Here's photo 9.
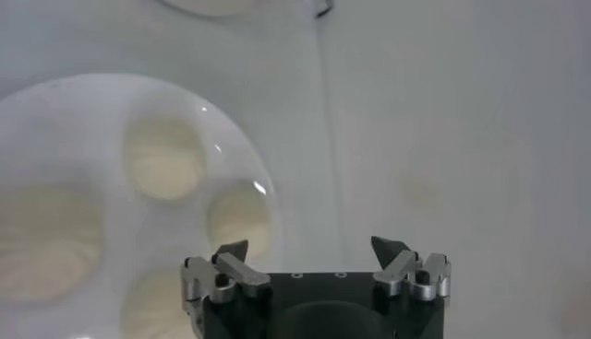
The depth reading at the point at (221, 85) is 16.1 in.
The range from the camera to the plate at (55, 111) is 9.4 in.
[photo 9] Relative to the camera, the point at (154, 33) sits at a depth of 13.8 in.
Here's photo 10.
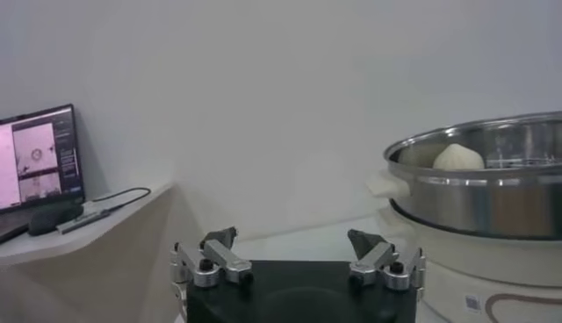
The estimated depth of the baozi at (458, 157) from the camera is 18.5 in.
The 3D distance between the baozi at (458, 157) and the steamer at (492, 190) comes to 7.9 in.
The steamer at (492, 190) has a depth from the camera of 11.3 in.
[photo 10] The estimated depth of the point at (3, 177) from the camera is 29.1 in.
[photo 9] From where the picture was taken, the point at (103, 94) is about 10.5 in away.
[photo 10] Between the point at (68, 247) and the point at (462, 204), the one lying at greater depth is the point at (68, 247).
